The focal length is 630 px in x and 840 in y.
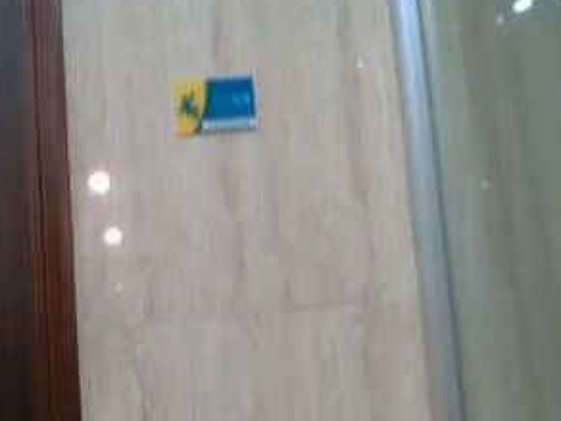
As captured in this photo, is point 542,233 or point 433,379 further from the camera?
point 433,379

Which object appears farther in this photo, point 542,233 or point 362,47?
point 362,47

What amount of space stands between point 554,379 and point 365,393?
0.250 m

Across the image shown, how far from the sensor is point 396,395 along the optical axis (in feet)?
2.911

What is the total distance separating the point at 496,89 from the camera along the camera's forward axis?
85.3 centimetres

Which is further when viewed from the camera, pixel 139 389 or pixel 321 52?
pixel 321 52

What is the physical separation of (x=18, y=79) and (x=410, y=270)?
0.591 metres

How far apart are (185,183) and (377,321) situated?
0.308 metres

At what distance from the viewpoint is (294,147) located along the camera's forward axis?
92.7cm

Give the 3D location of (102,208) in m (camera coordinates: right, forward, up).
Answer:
(-0.245, 0.842, 0.003)

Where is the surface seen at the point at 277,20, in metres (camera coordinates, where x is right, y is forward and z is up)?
(-0.008, 0.960, 0.210)

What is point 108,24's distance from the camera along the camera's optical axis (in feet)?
2.949

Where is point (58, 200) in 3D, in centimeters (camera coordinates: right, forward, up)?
(-29.8, 81.3, 1.1)

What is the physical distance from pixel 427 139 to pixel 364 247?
0.475 ft

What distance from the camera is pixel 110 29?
898 mm

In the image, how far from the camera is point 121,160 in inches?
33.96

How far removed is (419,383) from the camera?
898 mm

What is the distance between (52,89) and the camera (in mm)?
843

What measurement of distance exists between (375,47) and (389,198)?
6.96 inches

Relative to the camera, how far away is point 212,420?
818mm

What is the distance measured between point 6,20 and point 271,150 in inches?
17.60
